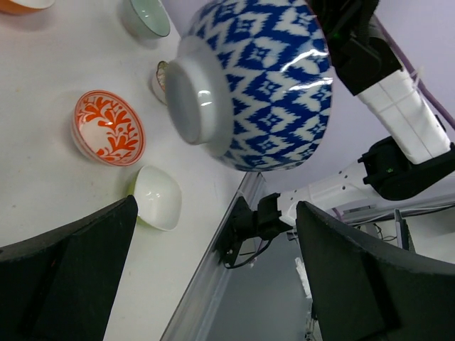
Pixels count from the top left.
the bowl @ (108, 134) left-right offset from the fingertips:
7.2 inches to the left.
the bowl @ (108, 134) along-axis offset from the fingertips:
9.5 inches.
